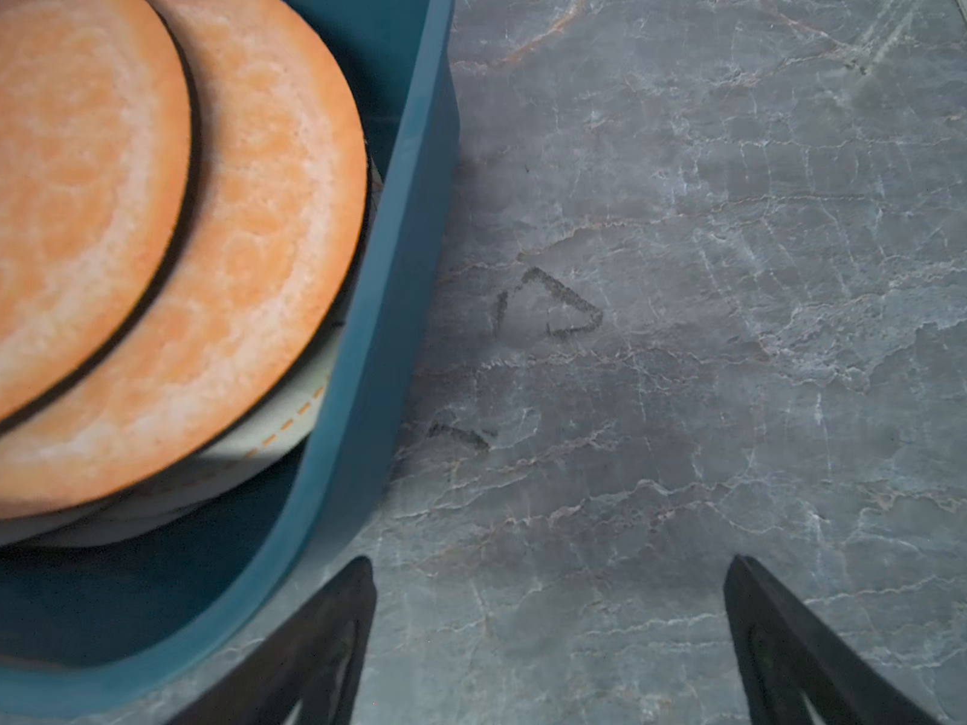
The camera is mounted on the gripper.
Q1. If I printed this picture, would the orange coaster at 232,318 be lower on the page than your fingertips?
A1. no

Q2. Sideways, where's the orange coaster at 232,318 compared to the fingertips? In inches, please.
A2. left 4.4 in

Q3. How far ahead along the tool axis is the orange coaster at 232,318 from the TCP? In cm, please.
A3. roughly 7.2 cm

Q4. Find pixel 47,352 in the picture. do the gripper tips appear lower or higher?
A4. lower

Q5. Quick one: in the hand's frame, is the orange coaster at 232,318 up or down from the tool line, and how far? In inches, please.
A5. up 1.3 in

